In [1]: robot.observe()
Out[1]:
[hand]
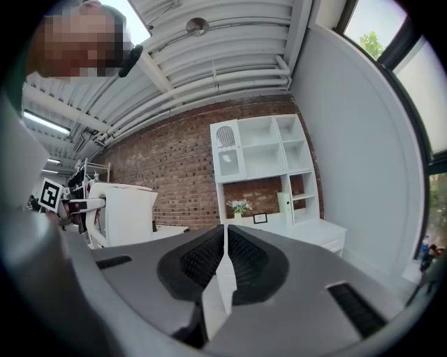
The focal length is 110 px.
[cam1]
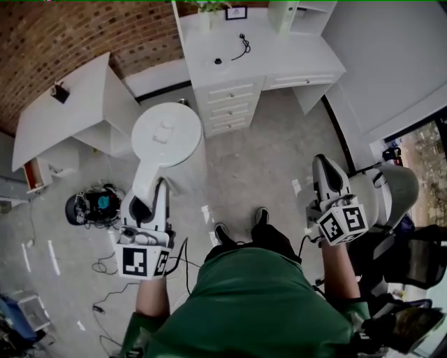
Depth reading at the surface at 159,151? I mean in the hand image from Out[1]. 5.4 ft
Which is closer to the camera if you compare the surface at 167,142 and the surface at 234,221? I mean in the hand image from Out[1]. the surface at 234,221
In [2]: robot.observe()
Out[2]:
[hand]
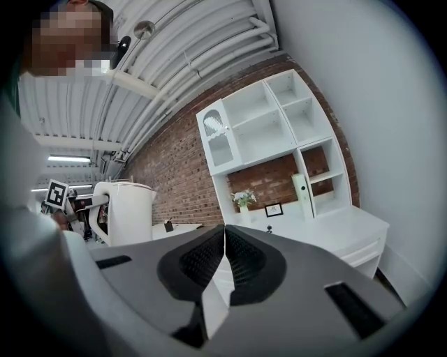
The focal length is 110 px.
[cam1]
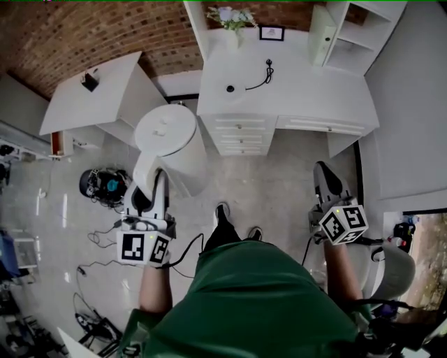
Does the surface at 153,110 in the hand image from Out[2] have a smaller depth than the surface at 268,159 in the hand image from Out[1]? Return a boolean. false
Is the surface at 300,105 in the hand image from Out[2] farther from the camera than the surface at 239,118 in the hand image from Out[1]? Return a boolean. false
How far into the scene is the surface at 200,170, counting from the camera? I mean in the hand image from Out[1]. 4.8 ft
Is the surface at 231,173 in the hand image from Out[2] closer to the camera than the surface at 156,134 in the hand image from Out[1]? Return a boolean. true
